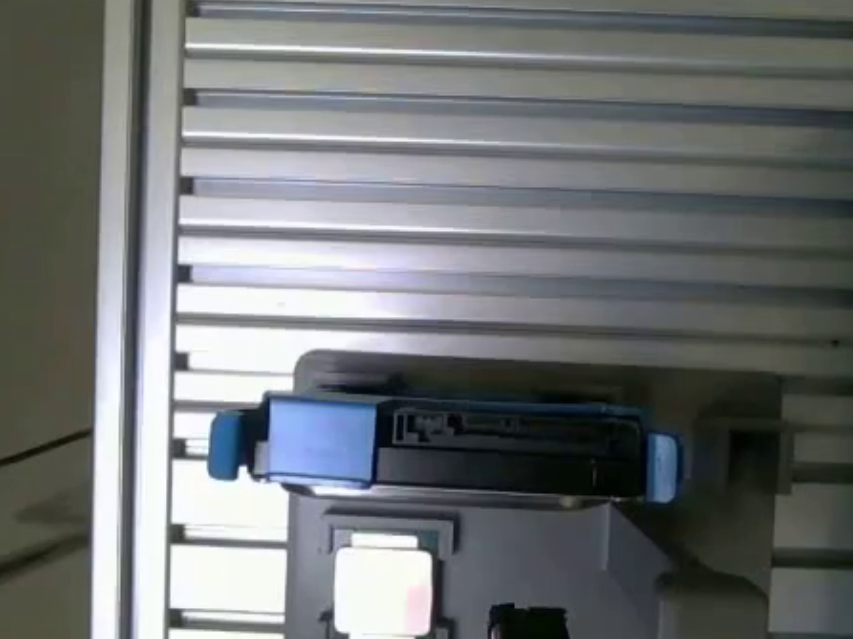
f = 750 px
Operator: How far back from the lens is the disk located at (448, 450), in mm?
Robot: 186 mm
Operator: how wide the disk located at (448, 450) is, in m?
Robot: 0.025 m
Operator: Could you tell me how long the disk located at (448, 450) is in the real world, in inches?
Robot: 4.3 in
